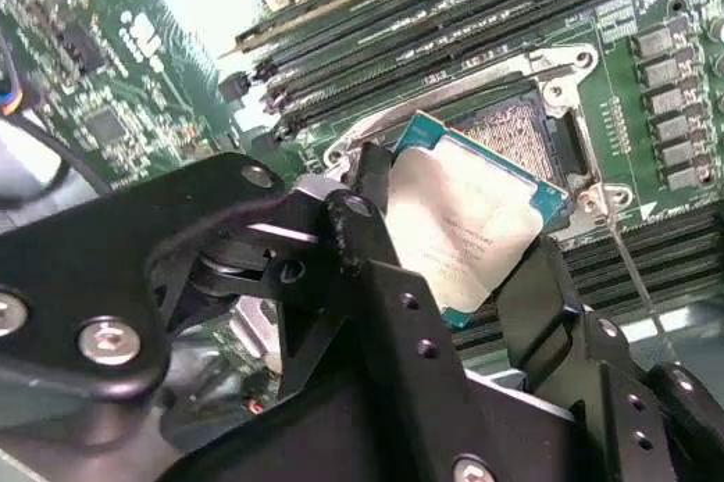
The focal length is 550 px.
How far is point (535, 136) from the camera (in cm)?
19.8
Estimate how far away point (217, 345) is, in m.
0.260
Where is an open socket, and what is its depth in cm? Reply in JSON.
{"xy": [530, 136], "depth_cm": 19.8}
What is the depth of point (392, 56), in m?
0.186
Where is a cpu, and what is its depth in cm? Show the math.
Pixel: (463, 225)
Opposite edges: (396, 146), (515, 265)
Span in pixels = √((515 - 396)² + (265 - 146)²) = 168 px
True span ≈ 4.6 cm
Depth = focal length · true span / span in pixels = 550 · 4.6 / 168 = 15.1 cm
